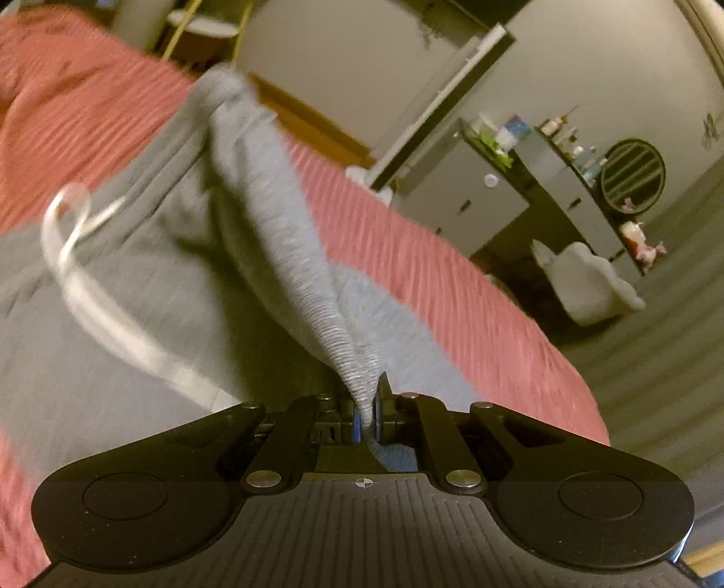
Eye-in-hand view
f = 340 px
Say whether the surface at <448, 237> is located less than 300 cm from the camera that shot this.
Yes.
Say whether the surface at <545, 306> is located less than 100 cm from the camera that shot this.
No.
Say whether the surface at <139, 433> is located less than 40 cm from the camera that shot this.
Yes.
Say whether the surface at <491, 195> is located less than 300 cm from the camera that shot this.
Yes.
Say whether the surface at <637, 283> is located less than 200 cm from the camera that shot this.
Yes.
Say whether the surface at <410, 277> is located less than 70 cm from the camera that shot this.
Yes.
